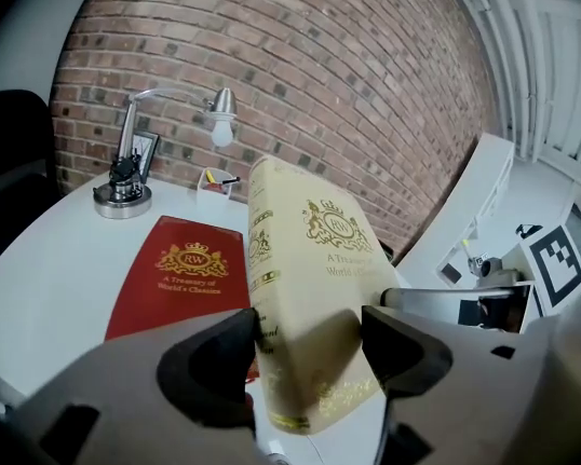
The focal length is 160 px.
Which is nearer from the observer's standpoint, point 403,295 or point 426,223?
point 403,295

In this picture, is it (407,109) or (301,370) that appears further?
(407,109)

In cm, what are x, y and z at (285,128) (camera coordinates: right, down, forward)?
(-2.1, -33.9, 48.1)

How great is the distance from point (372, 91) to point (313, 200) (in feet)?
2.172

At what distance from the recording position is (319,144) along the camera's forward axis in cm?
53.6

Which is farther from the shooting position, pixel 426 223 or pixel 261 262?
pixel 426 223

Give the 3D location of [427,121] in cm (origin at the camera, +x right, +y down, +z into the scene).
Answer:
(67.3, -56.6, 55.5)

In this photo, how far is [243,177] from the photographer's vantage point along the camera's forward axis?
54.2cm

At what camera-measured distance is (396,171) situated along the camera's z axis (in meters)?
0.692

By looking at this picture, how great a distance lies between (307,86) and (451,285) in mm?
1606

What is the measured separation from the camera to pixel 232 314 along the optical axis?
7.3cm

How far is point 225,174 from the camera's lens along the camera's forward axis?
1.657ft

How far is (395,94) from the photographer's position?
1.511 feet

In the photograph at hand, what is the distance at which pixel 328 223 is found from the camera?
0.119 meters

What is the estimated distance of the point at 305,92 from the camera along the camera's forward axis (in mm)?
420

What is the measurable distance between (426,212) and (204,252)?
137.0cm

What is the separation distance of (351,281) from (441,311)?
0.230ft
